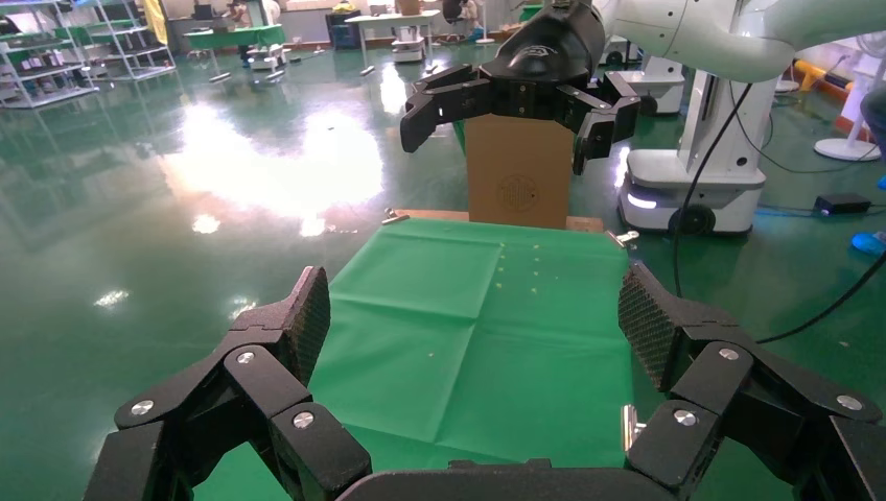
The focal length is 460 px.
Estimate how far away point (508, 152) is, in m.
1.572
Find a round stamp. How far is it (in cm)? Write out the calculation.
Location: (518, 192)
Endpoints: (497, 193), (536, 193)
Apparent size = 536 - 497 = 39 px
True size ≈ 13.9 cm
Distance = focal length · true size / apparent size = 460 · 13.9 / 39 = 163.9 cm
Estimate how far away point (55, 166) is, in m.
3.260
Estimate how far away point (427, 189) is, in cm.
278.8
